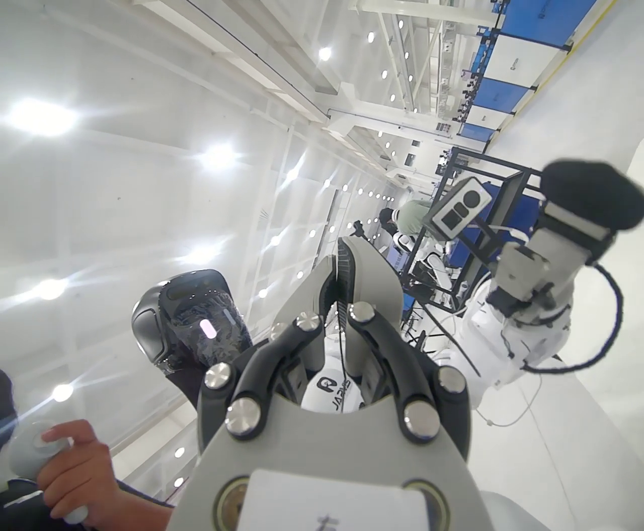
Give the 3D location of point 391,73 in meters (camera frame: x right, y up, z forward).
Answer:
(1.479, 4.373, 5.618)

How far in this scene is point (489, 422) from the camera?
1814mm

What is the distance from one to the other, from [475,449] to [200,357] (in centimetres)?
244.7

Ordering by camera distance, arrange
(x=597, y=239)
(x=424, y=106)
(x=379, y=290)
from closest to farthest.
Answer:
(x=379, y=290)
(x=597, y=239)
(x=424, y=106)

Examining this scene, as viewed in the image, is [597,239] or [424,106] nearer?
[597,239]

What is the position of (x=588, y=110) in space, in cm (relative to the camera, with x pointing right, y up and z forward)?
(266.1, 149.8, 225.9)

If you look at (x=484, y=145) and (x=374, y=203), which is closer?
(x=484, y=145)

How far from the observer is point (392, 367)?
70 millimetres

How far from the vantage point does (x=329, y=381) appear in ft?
1.38

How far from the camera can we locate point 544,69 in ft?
11.71

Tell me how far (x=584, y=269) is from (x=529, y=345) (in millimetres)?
559

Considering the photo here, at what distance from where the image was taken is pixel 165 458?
3.92 meters

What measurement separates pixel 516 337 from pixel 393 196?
6.96 meters

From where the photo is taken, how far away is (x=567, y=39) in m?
2.88

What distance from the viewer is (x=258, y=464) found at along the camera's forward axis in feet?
0.17

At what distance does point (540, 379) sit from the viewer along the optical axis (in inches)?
61.32

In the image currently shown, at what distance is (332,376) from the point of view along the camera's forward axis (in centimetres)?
43.7

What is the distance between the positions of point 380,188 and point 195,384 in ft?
23.39

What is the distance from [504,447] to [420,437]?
2.31 metres

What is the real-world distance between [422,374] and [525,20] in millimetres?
5115

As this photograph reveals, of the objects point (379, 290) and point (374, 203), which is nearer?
point (379, 290)

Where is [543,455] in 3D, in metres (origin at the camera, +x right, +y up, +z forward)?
(1.187, -1.122, 1.222)

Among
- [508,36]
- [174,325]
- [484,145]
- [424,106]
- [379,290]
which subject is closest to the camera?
[379,290]
